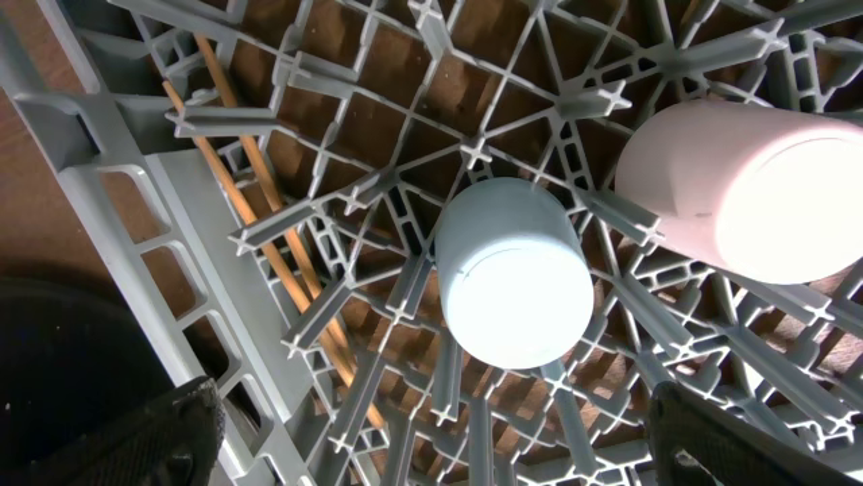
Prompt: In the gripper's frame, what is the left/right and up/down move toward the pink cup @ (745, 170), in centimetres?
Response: right by 10.7 and up by 3.2

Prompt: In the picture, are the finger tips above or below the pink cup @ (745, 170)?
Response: below

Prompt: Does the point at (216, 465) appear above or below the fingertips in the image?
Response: below

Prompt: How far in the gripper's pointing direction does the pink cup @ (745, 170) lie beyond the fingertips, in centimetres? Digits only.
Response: 7.2

